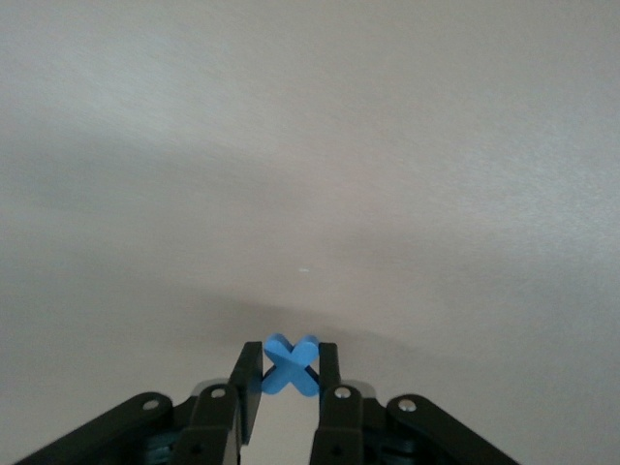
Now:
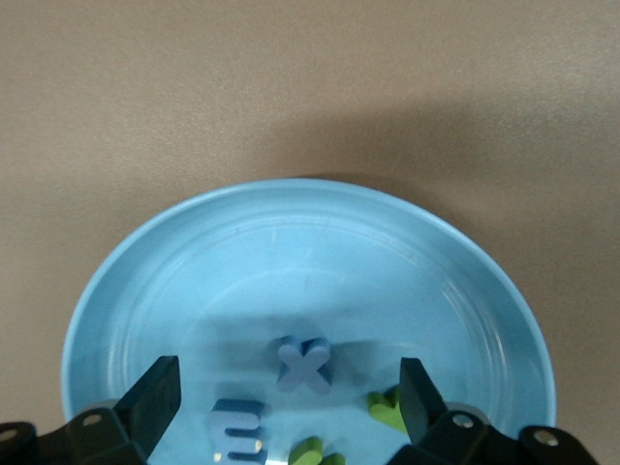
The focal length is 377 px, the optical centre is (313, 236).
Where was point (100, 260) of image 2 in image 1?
out of view
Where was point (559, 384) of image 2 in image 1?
out of view
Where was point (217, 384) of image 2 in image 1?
out of view
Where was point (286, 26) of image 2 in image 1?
out of view
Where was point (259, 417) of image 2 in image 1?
out of view
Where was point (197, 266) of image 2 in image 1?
out of view
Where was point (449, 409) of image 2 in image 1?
on the gripper
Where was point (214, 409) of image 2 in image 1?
out of view
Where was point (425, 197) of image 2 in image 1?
out of view
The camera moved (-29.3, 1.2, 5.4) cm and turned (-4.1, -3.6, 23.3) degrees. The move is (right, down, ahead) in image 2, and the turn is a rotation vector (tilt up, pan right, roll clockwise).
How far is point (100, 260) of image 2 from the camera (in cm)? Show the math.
Match in image 1: out of view, so can't triangulate
Depth ~ 17.1 cm
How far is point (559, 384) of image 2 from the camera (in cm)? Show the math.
Match in image 1: out of view, so can't triangulate
Depth ~ 17.0 cm
